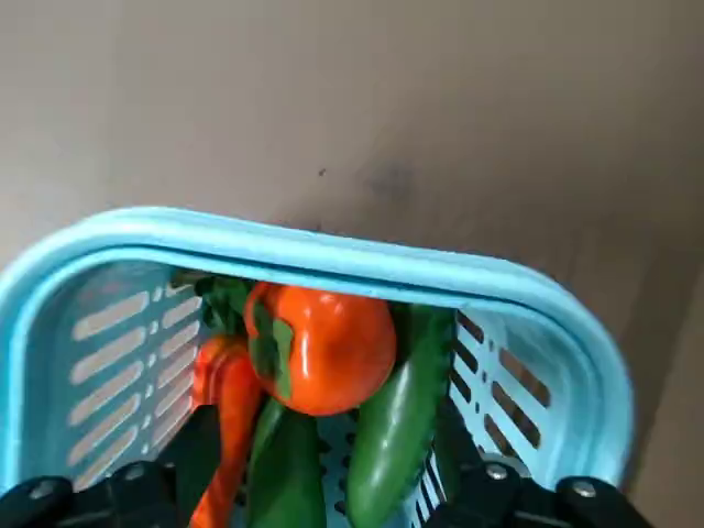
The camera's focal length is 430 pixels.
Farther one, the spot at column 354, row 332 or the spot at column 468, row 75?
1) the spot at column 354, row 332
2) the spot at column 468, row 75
2) the spot at column 468, row 75
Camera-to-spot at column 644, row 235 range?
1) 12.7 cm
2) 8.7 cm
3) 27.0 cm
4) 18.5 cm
3) 27.0 cm
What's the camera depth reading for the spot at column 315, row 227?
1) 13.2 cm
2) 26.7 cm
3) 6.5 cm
2) 26.7 cm
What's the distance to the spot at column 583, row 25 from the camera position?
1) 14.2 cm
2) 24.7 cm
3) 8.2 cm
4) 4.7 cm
2) 24.7 cm
